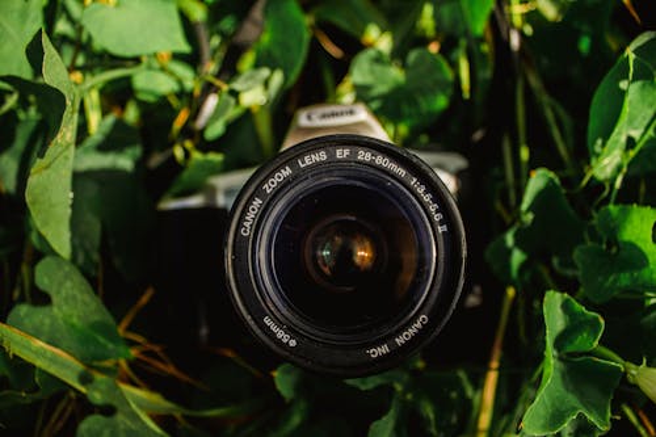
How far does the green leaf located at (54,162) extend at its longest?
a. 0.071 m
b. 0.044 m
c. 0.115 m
a
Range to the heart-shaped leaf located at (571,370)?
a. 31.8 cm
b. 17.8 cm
a
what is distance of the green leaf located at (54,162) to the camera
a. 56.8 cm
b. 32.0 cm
b
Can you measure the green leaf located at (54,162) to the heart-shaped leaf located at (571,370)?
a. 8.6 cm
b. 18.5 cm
b
